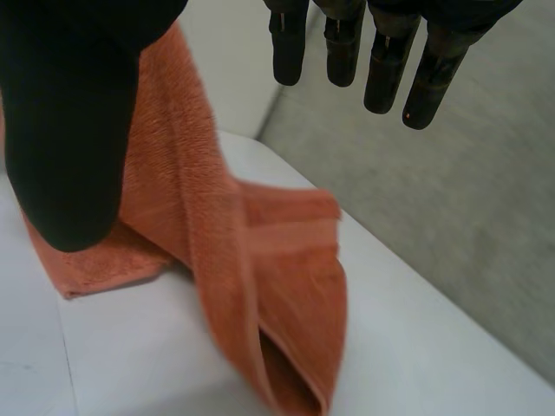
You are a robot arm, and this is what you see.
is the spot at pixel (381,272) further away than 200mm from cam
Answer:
Yes
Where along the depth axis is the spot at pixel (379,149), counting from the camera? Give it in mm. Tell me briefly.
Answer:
I'd estimate 672mm.
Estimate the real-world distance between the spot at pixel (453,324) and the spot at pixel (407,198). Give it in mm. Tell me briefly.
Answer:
Roughly 232mm in a straight line.
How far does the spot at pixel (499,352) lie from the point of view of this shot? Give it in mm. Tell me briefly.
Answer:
Its depth is about 469mm.
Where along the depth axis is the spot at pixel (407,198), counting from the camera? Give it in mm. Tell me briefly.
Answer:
About 622mm from the camera.
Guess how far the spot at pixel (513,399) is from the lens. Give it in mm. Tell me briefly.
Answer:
The depth is 381mm.
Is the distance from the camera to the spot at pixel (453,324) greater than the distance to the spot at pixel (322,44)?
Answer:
No
